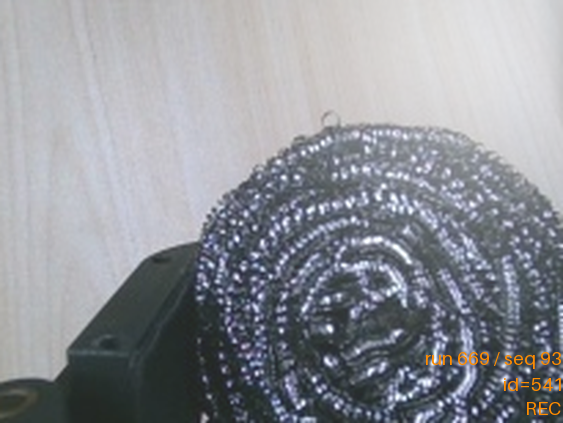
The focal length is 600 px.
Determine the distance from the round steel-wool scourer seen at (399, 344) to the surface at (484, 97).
About 12.6 centimetres apart.
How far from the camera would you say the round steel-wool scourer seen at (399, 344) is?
Approximately 6.9 centimetres.
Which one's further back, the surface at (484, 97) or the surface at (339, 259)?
the surface at (484, 97)
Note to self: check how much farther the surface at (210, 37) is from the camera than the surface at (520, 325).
The surface at (210, 37) is 12.4 centimetres farther back.
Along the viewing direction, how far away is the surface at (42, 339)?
Close to 18.1 centimetres.
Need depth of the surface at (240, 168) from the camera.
18.2 centimetres from the camera.
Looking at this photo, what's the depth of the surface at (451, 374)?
6.8 centimetres, roughly.
